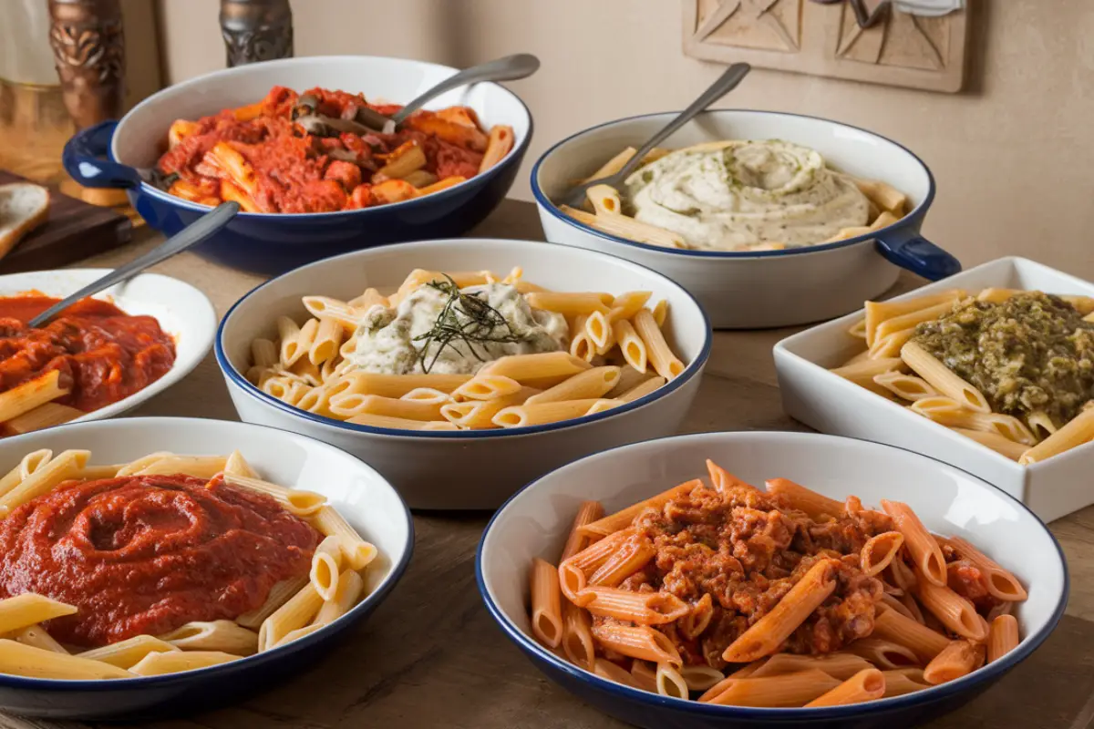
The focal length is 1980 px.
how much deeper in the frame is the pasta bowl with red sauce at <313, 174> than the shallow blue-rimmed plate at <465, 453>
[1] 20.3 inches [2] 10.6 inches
2
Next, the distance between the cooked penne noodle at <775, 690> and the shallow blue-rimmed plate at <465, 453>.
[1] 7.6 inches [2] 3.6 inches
1
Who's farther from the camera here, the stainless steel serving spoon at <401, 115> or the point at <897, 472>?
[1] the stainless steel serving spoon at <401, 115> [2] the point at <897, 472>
1
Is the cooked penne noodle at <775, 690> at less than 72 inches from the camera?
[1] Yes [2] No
1
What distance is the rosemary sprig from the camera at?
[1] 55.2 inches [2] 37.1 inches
2
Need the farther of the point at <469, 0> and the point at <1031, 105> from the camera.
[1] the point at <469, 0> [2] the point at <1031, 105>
1
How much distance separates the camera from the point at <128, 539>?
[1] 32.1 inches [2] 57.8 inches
1
